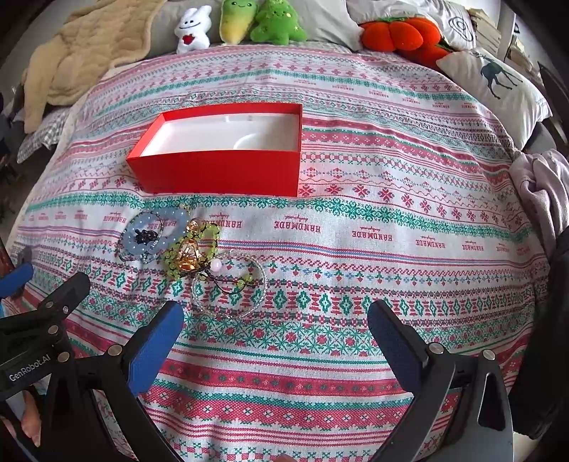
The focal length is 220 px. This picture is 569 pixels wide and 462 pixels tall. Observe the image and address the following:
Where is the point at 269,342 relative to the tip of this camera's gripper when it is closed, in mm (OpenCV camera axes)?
(-7, 34, 9)

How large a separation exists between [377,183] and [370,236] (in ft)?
0.224

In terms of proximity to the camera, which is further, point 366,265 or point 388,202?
point 388,202

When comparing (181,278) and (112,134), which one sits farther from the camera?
(112,134)

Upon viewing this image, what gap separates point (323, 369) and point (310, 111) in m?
0.307

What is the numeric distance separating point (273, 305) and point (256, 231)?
0.225 feet

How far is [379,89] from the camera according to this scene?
1.025ft

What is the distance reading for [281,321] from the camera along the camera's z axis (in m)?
0.149

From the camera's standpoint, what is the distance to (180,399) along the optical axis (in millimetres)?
115

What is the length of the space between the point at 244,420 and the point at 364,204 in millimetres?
216

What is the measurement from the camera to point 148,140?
0.204 metres

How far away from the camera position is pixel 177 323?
96mm

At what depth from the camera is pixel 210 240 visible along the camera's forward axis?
191mm

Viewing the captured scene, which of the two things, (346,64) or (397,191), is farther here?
(346,64)

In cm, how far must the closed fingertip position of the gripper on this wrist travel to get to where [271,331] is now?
3.1

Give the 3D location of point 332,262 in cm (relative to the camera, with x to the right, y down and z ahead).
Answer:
(4.7, 2.0, 18.5)

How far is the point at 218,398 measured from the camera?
11.8cm

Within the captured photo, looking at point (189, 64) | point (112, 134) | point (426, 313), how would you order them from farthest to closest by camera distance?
point (189, 64) → point (112, 134) → point (426, 313)

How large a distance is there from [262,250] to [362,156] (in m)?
0.167

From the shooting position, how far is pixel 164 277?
0.175m

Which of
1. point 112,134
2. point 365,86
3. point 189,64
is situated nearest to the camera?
point 112,134

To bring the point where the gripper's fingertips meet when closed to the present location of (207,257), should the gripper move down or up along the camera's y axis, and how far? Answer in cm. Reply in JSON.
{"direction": "up", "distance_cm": 2.1}

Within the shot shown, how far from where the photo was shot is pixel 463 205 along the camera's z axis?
0.675 feet

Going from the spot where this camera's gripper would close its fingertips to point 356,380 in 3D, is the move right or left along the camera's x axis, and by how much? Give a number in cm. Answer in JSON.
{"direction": "right", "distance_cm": 5.5}

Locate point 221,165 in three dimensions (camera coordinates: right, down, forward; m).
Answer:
(-0.051, -0.067, 0.183)

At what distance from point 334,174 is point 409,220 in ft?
0.317

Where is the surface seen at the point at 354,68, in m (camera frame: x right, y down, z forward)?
(0.156, -0.353, 0.325)
